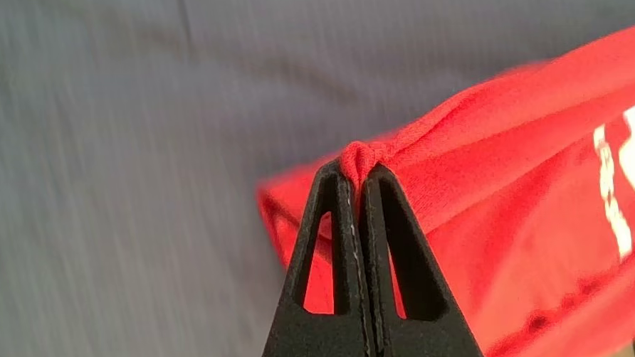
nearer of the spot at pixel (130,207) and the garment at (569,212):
spot at pixel (130,207)
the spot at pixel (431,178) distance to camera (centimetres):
18.4
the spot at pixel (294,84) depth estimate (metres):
0.203
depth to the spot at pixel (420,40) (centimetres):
23.1
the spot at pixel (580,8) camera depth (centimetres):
28.2
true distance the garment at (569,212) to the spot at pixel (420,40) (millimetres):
122
